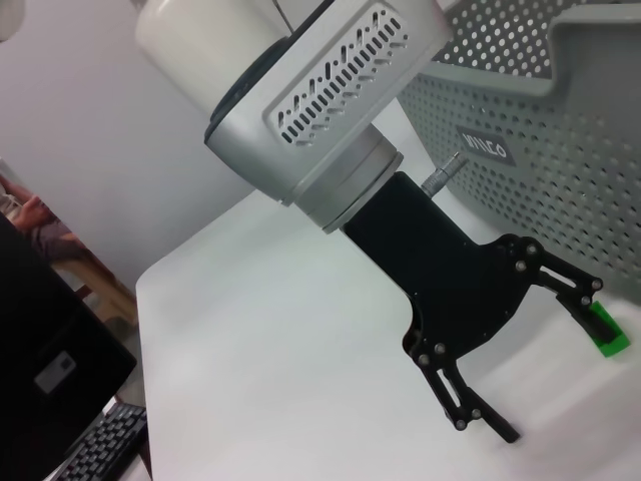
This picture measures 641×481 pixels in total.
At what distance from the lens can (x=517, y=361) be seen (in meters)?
0.366

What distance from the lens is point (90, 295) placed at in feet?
8.289

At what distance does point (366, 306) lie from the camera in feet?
1.591

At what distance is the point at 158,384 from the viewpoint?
56.5cm

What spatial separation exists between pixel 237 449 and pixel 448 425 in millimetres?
163

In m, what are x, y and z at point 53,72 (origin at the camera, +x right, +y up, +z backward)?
(-0.323, 0.204, -0.727)

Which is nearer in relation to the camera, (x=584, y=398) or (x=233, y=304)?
(x=584, y=398)

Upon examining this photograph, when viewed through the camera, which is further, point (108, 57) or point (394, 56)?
point (108, 57)

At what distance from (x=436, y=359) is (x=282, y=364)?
0.213 meters

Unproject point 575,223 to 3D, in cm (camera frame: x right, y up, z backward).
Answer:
(13.7, 1.1, -33.7)

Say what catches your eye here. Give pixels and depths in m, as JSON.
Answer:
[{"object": "green block", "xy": [614, 346], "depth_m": 0.333}]

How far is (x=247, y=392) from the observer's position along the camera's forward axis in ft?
1.587

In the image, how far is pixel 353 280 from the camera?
523 millimetres

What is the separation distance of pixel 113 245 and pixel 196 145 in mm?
180

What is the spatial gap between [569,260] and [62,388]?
635 mm

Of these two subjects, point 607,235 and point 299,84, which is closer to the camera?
point 299,84

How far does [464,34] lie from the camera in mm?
524

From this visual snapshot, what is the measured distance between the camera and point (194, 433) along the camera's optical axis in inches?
18.92
